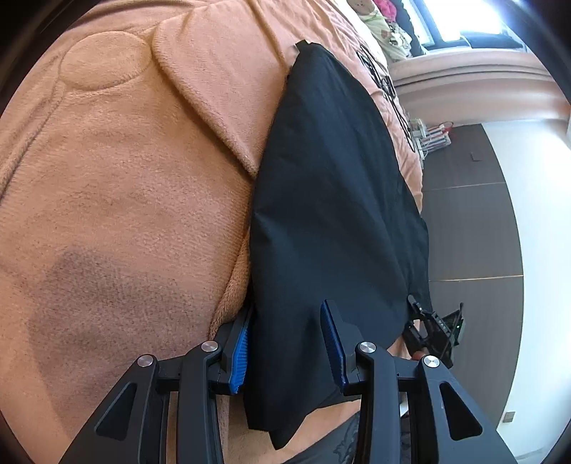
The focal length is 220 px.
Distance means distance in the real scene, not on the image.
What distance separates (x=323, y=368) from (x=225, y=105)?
0.546 ft

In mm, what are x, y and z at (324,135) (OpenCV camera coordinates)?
(27, -79, 138)

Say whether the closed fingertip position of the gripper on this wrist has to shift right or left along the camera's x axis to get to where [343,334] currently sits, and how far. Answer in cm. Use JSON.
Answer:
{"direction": "right", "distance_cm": 2.5}

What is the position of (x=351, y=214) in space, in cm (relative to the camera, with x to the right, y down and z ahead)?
(4.8, -2.5, 15.6)

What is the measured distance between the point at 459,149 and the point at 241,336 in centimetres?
201.0

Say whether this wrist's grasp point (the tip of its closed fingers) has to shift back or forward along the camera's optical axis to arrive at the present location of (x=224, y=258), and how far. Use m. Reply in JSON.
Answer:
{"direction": "back", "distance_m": 0.028}

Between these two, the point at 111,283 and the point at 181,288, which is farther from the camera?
the point at 181,288

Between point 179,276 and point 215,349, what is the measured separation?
33 mm

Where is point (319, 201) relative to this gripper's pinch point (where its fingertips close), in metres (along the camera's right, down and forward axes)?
(0.022, -0.065, 0.006)

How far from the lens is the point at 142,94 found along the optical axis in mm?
67

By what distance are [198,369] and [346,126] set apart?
0.197m

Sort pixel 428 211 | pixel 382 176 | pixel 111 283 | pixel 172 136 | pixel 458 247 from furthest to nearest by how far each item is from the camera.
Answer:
pixel 428 211 → pixel 458 247 → pixel 382 176 → pixel 172 136 → pixel 111 283

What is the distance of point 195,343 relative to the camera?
8.7 centimetres

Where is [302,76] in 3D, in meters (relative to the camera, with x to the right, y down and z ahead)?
(0.013, -0.135, 0.134)

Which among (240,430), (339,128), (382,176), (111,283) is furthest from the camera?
(382,176)

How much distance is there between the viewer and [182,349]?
0.269ft

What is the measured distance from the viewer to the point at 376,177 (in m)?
0.201

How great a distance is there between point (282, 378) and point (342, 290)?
0.245 feet

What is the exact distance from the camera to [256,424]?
9.4cm

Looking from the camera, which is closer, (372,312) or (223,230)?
(223,230)

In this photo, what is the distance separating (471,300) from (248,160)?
155.5cm

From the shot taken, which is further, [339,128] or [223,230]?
[339,128]

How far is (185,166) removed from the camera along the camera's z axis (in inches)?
3.47

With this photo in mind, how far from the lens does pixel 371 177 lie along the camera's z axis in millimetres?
194

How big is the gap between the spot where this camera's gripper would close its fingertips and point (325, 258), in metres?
0.040

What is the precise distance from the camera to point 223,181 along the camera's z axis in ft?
0.341

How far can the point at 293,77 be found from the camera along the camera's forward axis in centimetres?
13.4
